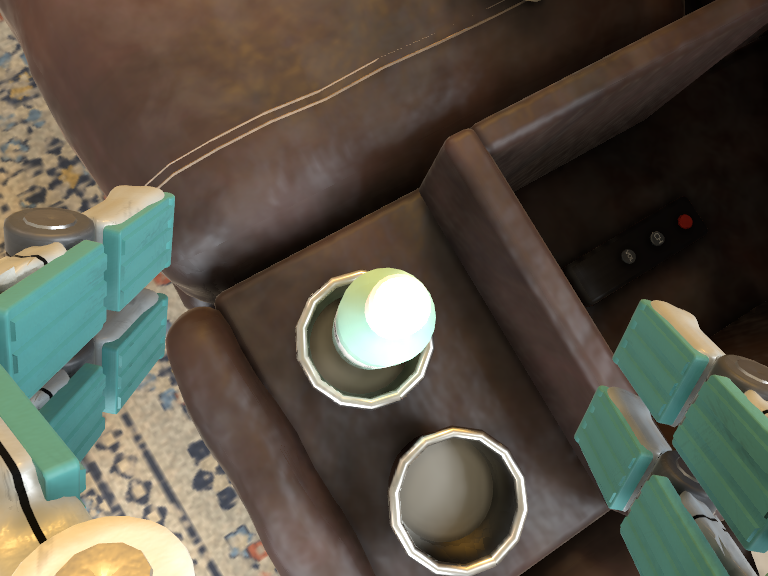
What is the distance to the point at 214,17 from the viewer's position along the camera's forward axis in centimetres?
41.6

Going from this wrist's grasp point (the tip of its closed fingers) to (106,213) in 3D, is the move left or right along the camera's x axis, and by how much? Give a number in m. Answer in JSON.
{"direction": "left", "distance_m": 0.060}

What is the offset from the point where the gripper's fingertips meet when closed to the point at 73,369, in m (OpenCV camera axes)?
(-0.067, 0.006, -0.035)

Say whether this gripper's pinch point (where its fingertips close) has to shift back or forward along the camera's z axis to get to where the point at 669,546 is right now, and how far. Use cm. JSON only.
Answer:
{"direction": "back", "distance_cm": 3.4}

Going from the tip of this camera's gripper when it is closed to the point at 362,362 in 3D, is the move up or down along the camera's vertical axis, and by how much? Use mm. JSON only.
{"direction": "down", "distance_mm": 34}

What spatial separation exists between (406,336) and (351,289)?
4.7cm

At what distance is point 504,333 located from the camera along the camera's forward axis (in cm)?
42.2

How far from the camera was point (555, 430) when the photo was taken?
416mm

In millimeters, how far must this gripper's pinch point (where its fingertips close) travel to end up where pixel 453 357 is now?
275

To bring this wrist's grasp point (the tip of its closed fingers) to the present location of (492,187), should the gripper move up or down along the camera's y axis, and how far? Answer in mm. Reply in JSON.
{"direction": "up", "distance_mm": 74}

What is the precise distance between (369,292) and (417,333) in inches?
1.31

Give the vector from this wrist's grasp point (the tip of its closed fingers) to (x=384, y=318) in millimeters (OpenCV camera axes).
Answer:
(-3, 4, 108)

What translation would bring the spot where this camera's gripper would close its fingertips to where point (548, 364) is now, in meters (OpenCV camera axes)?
(0.110, 0.042, 0.228)

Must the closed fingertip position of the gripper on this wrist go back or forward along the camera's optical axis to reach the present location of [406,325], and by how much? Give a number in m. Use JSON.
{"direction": "forward", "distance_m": 0.109}

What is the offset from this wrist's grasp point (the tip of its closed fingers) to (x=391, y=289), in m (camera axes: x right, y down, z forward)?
(0.001, -0.010, 0.111)

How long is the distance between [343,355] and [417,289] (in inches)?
4.88

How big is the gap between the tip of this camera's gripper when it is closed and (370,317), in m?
0.113

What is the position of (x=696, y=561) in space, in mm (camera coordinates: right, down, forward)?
(60, 53, 106)

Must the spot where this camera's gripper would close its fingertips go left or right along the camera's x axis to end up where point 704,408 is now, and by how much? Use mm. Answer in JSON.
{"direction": "right", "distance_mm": 63}

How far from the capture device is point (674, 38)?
38.2 cm
